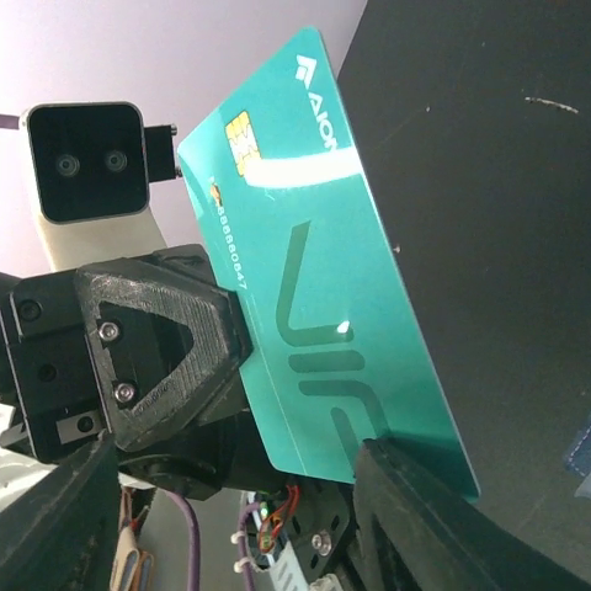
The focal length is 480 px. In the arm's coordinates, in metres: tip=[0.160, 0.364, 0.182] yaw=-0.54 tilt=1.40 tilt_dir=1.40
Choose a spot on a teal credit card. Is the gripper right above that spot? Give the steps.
Teal credit card: pixel (337, 374)
Going straight down, the gripper lands at: (329, 481)
Offset right in the picture ≈ 0.020 m
Offset up in the picture ≈ 0.013 m
Picture right, in the arm's axes = (cos(yaw), sin(yaw)) = (cos(-0.54), sin(-0.54)) = (0.858, -0.514)
Picture up, in the arm's axes = (-sin(yaw), cos(yaw)) = (0.514, 0.858)
Move = offset right * picture right + offset up * picture up = 0.020 * (0.858, -0.514) + 0.013 * (0.514, 0.858) = (0.024, 0.001) m
Goal = tip + move = (0.160, 0.364) + (0.024, 0.001) = (0.184, 0.365) m
Distance to move = sqrt(0.024^2 + 0.001^2) = 0.024 m
Lined up (within 0.02 m)? 0.024 >= 0.02, so no
